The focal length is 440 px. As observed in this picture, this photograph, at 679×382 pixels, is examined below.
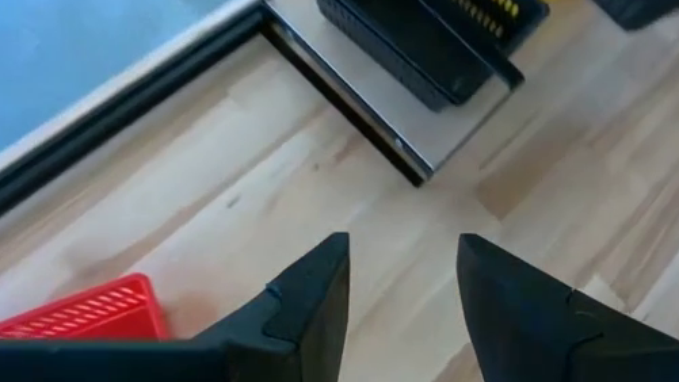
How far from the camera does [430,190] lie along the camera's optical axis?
37.9cm

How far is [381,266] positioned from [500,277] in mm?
285

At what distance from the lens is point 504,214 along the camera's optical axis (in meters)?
0.38

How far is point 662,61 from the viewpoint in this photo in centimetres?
42.8

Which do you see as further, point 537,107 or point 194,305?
point 537,107

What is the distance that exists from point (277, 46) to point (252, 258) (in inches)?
7.58

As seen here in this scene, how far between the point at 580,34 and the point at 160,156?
0.42 meters

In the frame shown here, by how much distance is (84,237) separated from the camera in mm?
356

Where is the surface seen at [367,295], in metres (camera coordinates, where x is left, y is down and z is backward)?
(-0.024, 0.084, -0.354)

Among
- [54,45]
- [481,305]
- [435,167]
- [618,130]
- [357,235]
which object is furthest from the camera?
[54,45]

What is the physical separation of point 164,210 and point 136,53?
3.862 feet

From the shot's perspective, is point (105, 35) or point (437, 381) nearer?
point (437, 381)

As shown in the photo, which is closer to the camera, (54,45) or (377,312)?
(377,312)

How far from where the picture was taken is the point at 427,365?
0.34m

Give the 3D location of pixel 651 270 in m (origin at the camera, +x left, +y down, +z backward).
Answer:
(-0.277, 0.071, -0.370)

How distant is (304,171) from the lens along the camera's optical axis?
14.87 inches

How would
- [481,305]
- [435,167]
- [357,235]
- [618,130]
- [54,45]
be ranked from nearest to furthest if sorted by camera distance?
[481,305]
[435,167]
[357,235]
[618,130]
[54,45]

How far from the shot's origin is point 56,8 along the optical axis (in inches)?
54.50

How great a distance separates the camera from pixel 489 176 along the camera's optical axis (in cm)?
38.5

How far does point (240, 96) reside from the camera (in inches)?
15.46

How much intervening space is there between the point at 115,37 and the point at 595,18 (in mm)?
1357

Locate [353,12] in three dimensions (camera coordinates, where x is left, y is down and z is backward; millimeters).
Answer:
(-10, -124, -302)

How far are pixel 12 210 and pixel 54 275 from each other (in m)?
0.06
